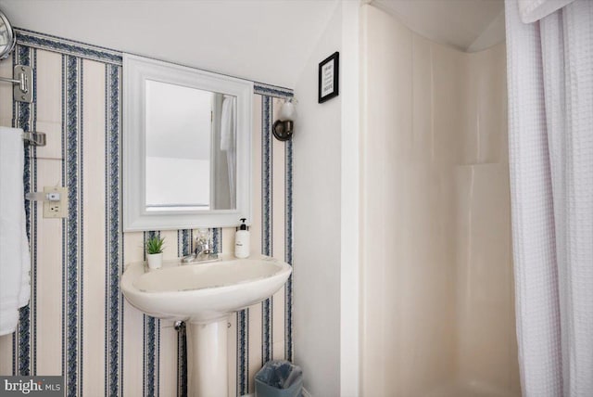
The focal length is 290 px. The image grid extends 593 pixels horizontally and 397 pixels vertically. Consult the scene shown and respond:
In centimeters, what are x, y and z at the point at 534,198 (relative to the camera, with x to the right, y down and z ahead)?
(60, 0, 72)

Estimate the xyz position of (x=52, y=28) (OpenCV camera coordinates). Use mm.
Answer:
(-934, -650, 1093)

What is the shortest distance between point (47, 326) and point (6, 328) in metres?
0.16

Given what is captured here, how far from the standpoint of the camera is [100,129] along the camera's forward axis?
1194 millimetres

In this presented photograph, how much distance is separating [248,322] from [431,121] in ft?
4.62

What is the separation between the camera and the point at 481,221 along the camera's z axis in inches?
61.6

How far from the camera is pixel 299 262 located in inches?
61.7

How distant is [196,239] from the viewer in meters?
1.39

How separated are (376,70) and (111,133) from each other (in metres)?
1.17

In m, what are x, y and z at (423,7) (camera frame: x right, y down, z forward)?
(0.59, -0.89, 1.33)

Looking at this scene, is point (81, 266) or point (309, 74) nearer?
point (81, 266)

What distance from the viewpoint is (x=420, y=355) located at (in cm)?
141

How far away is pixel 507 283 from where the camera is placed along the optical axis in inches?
57.9

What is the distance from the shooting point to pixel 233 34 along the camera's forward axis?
1319 millimetres

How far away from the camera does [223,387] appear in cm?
117

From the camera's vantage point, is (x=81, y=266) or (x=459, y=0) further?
(x=459, y=0)

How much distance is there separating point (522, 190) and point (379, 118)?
664 millimetres

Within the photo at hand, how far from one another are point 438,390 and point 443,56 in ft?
5.71

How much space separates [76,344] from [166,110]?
104 centimetres

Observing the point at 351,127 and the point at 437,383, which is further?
the point at 437,383

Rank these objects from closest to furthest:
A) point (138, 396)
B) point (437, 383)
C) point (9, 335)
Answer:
point (9, 335), point (138, 396), point (437, 383)

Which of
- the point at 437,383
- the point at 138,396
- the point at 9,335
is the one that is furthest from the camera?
the point at 437,383

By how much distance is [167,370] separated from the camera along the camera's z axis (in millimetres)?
1316
